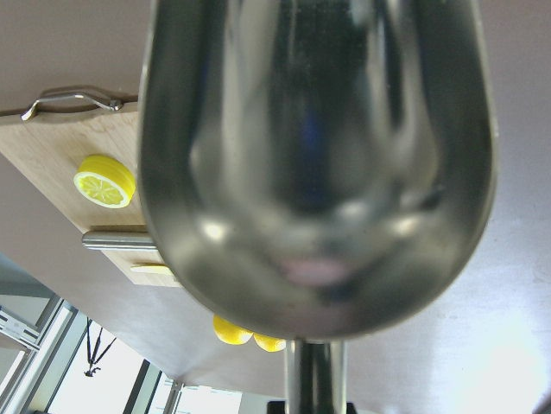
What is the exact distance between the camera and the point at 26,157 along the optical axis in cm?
43.3

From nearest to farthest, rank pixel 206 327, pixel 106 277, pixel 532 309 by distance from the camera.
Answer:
pixel 532 309
pixel 106 277
pixel 206 327

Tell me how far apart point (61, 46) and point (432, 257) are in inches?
13.36

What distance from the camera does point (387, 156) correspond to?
12.5 cm

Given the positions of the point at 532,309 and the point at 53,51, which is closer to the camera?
the point at 53,51

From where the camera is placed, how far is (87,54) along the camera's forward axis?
332mm

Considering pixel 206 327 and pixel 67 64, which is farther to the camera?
pixel 206 327

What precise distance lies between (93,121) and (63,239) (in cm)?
30.9

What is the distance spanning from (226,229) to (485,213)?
9.3 centimetres

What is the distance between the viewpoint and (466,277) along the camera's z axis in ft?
1.568

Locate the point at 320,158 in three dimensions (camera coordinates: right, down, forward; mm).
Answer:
(14, -15, 121)

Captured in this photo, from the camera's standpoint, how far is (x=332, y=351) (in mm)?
119

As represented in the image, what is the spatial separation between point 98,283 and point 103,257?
0.111m

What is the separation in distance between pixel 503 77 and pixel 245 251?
25.2cm

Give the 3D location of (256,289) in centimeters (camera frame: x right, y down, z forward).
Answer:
(-0.6, 2.5, 12.2)

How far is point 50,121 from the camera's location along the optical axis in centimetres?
38.5

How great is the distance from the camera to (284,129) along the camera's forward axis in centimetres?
12.1

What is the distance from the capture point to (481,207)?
14.0 centimetres

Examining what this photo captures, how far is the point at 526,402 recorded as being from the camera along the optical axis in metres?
0.768

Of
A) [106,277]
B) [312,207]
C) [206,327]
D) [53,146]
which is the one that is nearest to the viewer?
[312,207]

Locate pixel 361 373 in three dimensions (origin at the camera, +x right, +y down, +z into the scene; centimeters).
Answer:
(17.7, 34.3, 82.3)

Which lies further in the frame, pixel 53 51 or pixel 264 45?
pixel 53 51

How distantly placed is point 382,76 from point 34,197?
532 mm
